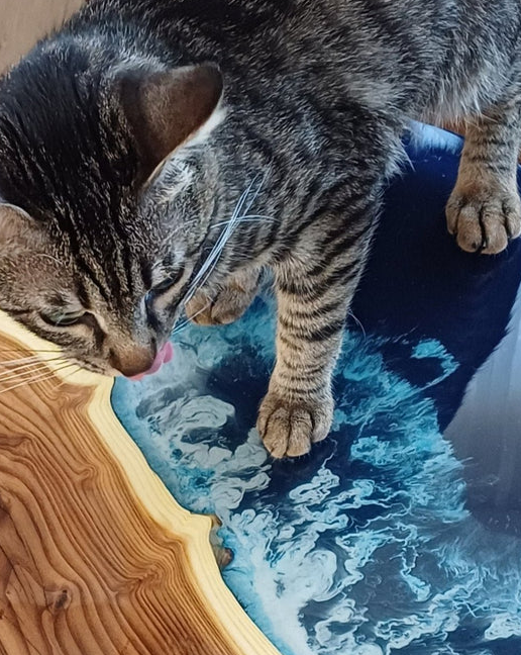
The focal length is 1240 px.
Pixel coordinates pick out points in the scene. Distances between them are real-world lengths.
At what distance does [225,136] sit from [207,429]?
0.68 feet

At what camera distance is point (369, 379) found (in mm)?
905

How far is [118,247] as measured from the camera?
0.78 meters

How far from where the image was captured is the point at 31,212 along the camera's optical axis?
758mm

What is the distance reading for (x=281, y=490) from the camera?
847 mm

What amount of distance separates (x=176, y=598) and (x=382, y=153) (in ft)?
1.23

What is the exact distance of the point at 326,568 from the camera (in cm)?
81

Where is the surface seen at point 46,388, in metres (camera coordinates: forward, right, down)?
(0.89, -0.15, 0.04)

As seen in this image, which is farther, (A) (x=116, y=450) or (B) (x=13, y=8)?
(B) (x=13, y=8)

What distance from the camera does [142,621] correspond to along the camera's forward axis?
2.52ft

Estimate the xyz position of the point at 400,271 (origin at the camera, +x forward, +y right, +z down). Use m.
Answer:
(0.97, 0.11, -0.04)

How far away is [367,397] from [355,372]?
0.02m

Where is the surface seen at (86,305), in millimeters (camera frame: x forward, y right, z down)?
(814, -115, -14)

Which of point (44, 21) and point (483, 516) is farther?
point (44, 21)

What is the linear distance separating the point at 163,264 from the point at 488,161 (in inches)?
12.7

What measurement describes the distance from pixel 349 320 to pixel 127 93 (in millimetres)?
284

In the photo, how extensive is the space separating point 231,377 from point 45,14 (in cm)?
116

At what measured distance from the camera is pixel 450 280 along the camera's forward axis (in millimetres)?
949

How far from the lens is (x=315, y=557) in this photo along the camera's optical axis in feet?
2.66

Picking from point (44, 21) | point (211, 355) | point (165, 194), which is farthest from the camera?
point (44, 21)

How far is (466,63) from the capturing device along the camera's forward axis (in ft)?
3.38

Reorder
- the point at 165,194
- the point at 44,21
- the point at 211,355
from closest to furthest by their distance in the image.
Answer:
the point at 165,194, the point at 211,355, the point at 44,21

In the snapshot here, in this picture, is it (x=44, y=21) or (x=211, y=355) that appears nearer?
(x=211, y=355)
